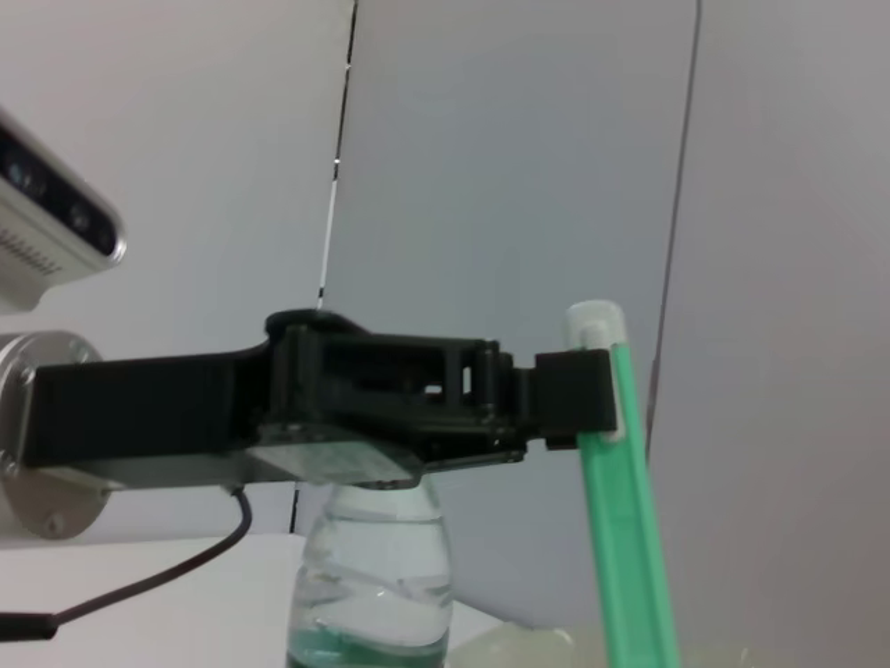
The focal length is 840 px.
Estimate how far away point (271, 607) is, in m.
0.635
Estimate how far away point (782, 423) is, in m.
0.516
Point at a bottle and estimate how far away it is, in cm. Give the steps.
Position in the image: (371, 597)
Edges: (299, 572), (449, 572)
Size in the image = 449 - 299 = 150 px
True size ≈ 5.6 cm
Depth = focal length · true size / size in the image = 840 · 5.6 / 150 = 31.4 cm
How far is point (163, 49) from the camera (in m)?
0.751
